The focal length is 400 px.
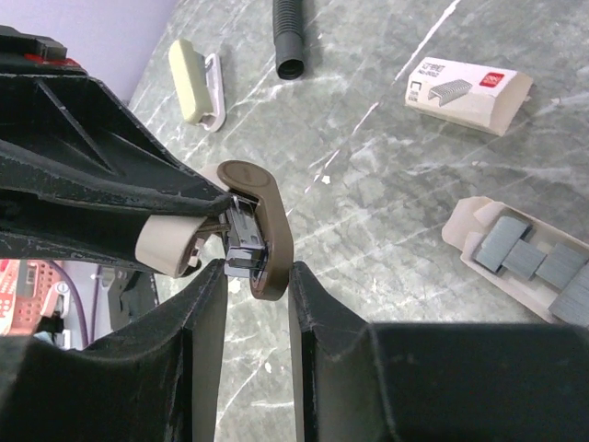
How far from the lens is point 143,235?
0.132 meters

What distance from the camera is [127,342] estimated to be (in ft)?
0.234

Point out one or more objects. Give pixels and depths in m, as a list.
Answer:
- tray [462,224]: 0.192 m
- small staple box [467,92]: 0.196 m
- black hose [287,37]: 0.324 m
- stapler [265,221]: 0.147 m

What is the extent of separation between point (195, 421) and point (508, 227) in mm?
160

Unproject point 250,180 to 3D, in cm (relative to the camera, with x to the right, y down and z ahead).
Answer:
(-1.8, -1.6, 16.3)

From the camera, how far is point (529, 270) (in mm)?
175

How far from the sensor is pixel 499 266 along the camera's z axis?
0.184 meters

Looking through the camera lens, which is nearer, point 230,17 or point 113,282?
point 230,17

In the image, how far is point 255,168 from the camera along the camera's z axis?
17.1 centimetres

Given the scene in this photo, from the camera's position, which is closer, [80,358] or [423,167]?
[80,358]

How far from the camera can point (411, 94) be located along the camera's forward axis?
0.731 ft

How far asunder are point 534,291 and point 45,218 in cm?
19.8

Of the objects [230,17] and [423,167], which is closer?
[423,167]

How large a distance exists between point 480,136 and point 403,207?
5.5cm

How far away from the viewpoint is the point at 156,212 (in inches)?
5.11

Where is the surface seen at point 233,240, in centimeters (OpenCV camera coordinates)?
(-2.2, 0.7, 14.0)

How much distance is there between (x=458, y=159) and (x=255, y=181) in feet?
0.384

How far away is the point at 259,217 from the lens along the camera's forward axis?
15.2 cm
